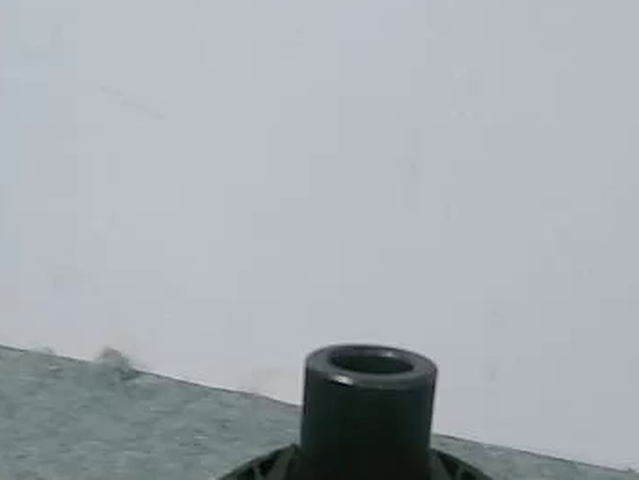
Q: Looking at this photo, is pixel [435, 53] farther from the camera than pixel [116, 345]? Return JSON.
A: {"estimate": false}
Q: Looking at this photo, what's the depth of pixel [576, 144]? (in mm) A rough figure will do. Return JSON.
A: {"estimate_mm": 430}
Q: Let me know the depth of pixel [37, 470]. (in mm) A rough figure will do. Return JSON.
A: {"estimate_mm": 461}
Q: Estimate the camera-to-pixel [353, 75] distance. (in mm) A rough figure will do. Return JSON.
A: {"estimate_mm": 479}
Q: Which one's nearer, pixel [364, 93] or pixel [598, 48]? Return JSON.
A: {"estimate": "pixel [598, 48]"}
